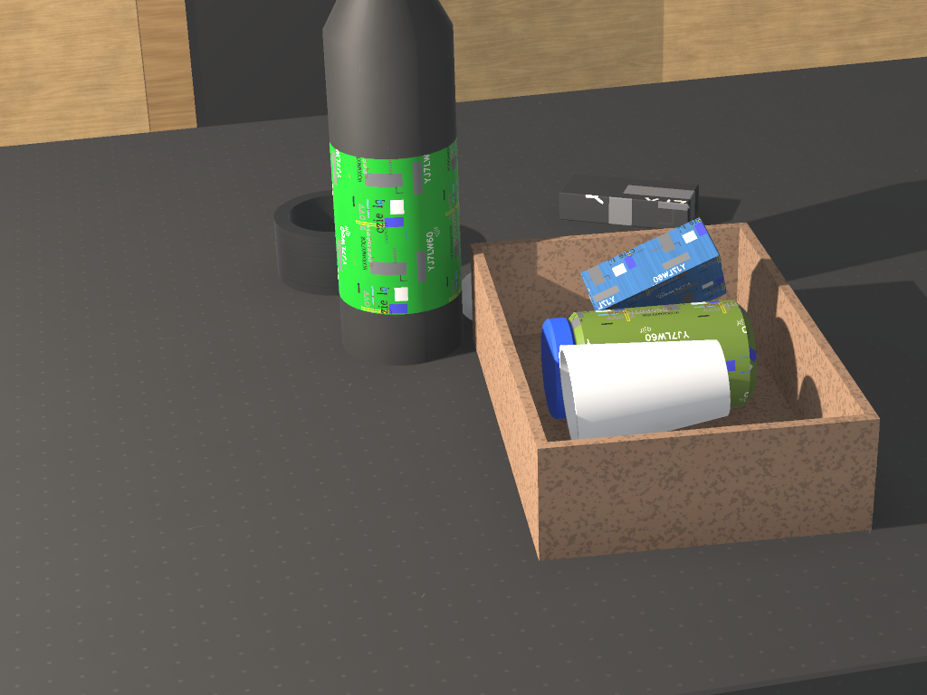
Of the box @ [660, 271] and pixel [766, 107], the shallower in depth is the box @ [660, 271].
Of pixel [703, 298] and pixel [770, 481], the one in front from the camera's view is pixel [770, 481].
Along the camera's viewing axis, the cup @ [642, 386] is 1.15 m out.
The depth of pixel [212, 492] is 1.19 m.
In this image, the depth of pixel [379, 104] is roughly 1.25 m.
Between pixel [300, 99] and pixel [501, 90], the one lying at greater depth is pixel [501, 90].
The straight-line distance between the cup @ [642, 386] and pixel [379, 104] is 0.27 m.
